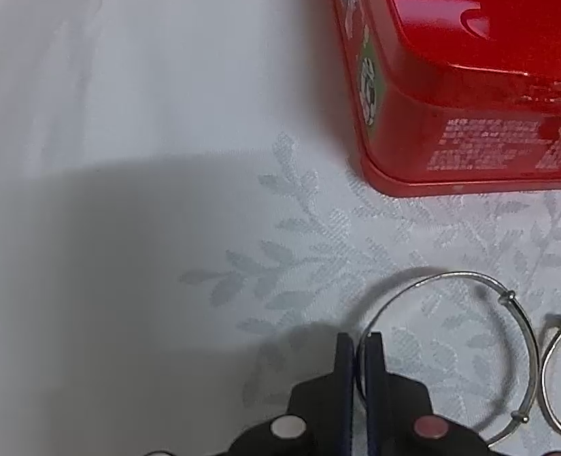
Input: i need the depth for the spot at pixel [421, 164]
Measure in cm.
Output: 13.0
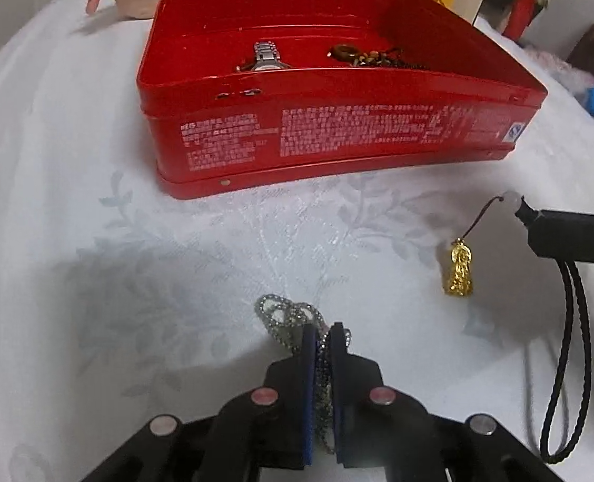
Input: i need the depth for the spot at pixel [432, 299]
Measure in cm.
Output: 14.4
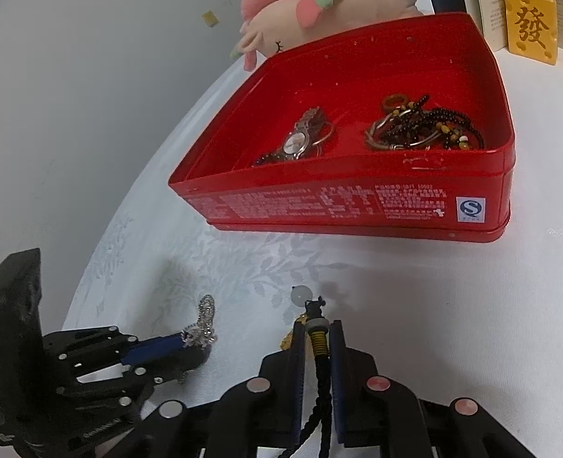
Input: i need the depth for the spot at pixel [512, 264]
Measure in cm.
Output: 11.6
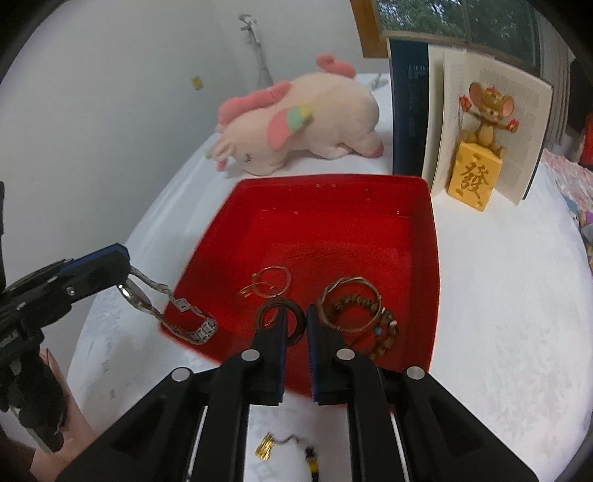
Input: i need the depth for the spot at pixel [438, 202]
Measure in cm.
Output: 27.4
